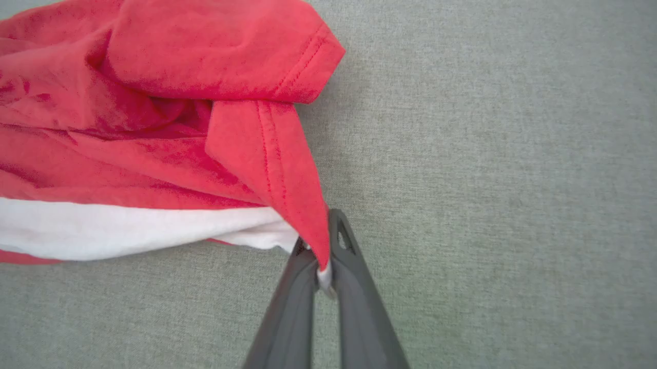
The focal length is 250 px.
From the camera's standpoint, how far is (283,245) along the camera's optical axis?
129mm

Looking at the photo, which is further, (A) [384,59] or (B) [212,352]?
(A) [384,59]

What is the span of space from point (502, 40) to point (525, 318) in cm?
17.7

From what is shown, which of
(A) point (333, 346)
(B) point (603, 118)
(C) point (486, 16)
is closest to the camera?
(A) point (333, 346)

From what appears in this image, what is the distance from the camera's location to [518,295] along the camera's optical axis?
0.117 m

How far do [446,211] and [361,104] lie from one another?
0.081 metres

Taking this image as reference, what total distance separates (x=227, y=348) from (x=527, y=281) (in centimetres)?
15.3

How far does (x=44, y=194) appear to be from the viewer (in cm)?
13.6

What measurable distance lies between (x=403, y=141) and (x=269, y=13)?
98mm

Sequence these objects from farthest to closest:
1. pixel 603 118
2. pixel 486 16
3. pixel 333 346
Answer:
pixel 486 16
pixel 603 118
pixel 333 346

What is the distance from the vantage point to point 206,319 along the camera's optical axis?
13.0 cm

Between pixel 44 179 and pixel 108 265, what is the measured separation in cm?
7.2

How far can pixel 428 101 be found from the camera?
6.03 inches

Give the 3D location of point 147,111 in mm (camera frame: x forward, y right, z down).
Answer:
(136, -99, -49)

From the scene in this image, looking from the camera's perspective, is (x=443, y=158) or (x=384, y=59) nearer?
(x=443, y=158)

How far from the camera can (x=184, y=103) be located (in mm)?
146

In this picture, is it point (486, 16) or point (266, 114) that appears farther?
point (486, 16)

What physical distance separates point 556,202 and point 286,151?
14.1cm

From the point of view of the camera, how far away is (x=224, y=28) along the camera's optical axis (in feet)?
0.409

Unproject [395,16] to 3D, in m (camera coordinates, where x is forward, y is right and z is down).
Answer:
(0.185, 0.051, -0.138)

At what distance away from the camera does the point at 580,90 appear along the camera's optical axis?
149 millimetres

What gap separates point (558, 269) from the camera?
11.8 cm

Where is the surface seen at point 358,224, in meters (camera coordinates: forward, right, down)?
(0.133, 0.016, 0.012)
